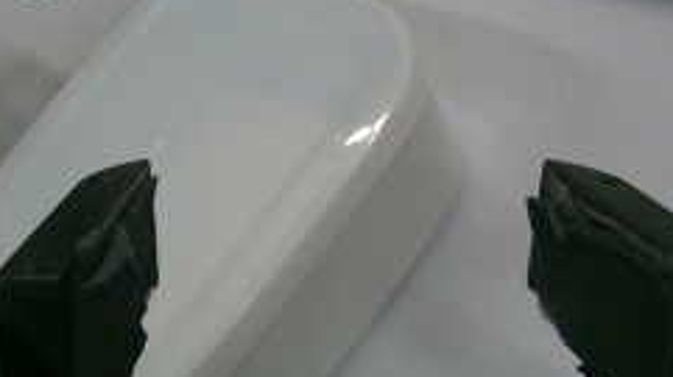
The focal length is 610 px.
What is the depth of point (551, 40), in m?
0.197
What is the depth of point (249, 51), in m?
0.163
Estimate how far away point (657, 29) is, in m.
0.182
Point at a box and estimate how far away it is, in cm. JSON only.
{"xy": [219, 138], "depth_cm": 15.4}
